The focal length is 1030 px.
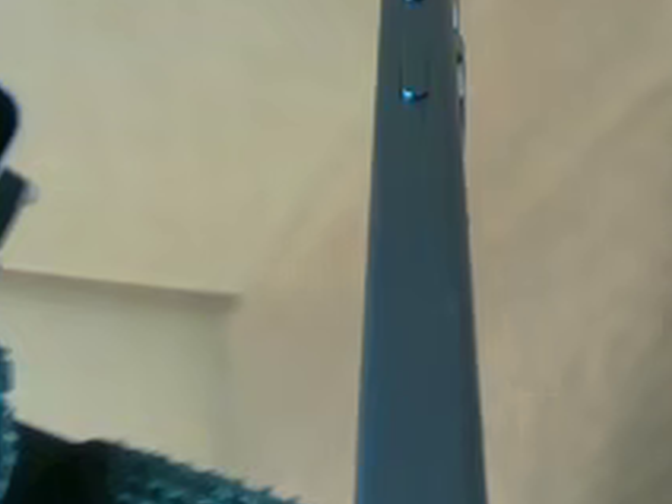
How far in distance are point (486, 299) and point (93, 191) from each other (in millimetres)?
384

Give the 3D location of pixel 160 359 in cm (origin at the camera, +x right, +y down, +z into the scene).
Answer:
(-16.7, 10.6, 102.2)

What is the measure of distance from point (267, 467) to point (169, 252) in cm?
20.5

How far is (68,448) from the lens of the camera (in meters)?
0.210

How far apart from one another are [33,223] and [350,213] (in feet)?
0.905

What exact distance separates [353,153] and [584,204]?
1.006 ft

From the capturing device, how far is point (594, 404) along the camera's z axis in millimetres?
442

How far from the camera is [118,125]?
0.736m

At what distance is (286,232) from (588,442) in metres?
0.473

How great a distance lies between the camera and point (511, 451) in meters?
0.502

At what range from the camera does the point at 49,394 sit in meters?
0.969

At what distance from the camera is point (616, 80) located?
17.74 inches

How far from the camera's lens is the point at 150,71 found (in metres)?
0.681

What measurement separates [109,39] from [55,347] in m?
0.416

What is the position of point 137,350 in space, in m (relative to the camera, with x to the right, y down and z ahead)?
(-0.187, 0.096, 1.018)

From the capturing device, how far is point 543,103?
0.508m

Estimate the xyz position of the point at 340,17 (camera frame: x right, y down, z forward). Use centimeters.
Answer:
(0.5, -14.2, 63.9)

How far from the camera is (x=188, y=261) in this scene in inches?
36.50
